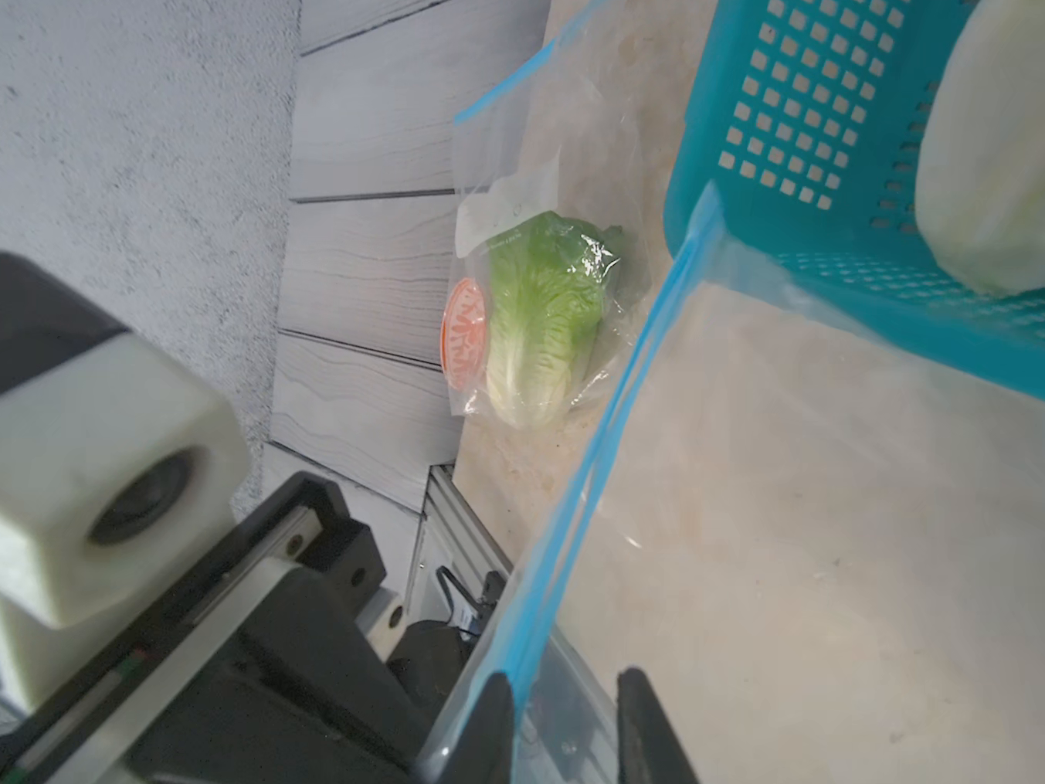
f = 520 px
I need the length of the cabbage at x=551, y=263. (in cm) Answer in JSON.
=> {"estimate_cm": 15.8}
